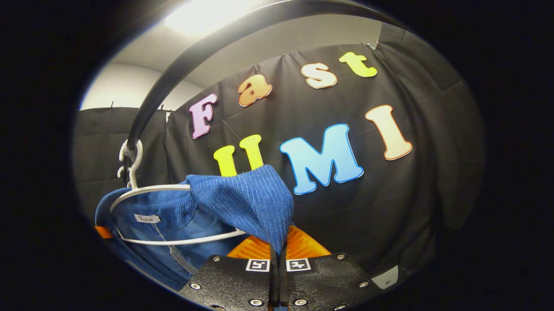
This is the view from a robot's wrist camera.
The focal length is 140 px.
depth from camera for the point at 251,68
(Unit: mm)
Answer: 737 mm
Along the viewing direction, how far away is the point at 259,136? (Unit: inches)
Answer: 27.4 in
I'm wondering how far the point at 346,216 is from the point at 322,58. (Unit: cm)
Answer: 101.3 cm
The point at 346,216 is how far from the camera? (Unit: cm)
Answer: 54.2 cm
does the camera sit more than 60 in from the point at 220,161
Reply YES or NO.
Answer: NO
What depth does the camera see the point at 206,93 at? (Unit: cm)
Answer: 83.0 cm
